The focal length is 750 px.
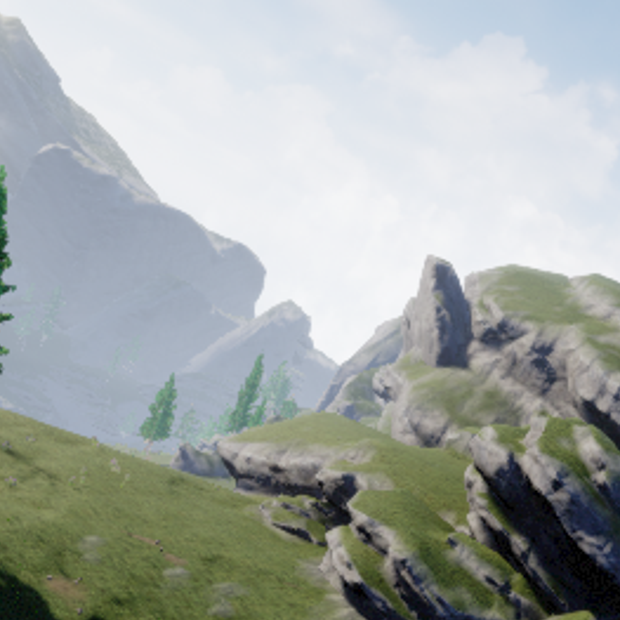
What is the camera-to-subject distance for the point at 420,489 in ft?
179

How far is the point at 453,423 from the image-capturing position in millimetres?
72590

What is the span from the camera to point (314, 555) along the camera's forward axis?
50638mm

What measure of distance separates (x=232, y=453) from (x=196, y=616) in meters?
29.1

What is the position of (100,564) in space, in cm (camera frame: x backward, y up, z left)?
(-3947, -1345, 1079)

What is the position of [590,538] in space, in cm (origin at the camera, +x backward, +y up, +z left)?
(-4076, -1337, -1640)

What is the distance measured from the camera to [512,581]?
43532 mm

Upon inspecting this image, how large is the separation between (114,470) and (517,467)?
2748cm

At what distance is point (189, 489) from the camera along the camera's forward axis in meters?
56.5

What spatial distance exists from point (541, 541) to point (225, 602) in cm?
1977

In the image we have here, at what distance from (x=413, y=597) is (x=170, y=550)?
14.5 m

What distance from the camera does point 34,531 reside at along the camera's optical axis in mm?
39964

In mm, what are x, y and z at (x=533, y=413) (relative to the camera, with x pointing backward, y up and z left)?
(-71604, -10325, -22048)

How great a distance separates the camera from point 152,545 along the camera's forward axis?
143 feet

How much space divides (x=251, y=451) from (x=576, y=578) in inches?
1252

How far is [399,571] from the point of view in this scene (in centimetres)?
4323

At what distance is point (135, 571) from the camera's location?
1578 inches
